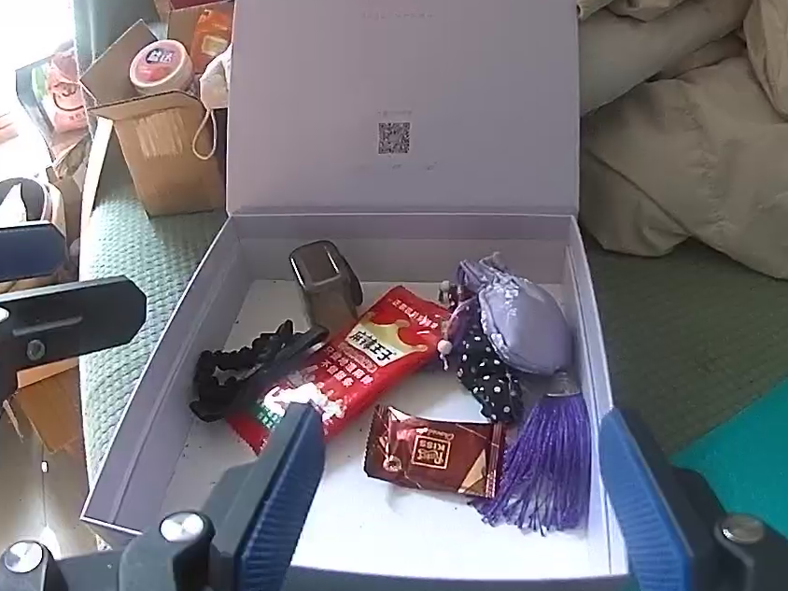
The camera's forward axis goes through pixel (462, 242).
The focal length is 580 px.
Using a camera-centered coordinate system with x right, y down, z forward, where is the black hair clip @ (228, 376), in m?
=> -0.130, 0.066, 0.301
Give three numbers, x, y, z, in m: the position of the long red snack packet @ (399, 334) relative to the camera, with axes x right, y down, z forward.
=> -0.034, 0.042, 0.324
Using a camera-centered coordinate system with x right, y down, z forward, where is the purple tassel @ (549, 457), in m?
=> 0.043, 0.094, 0.262
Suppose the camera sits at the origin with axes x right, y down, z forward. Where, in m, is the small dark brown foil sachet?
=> -0.022, 0.094, 0.269
